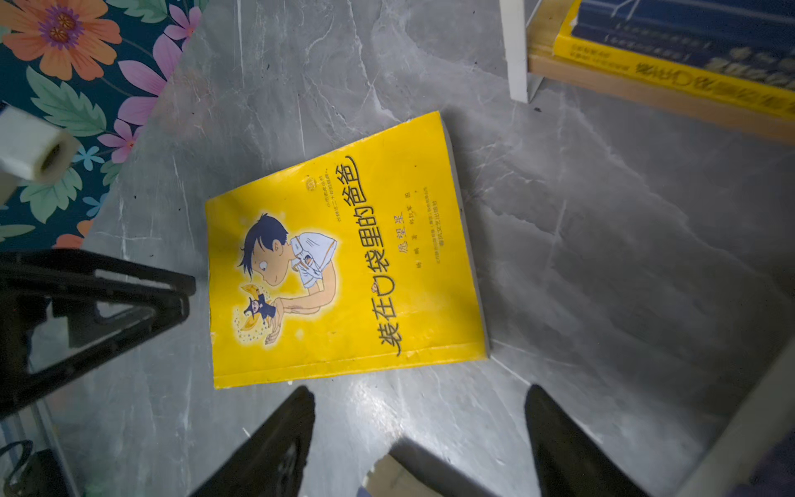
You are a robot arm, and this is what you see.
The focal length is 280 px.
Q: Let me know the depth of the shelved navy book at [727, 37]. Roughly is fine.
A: 0.10 metres.
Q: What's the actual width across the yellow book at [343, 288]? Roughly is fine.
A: 0.14 metres.
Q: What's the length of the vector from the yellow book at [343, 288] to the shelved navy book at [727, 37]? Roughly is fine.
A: 0.21 metres.
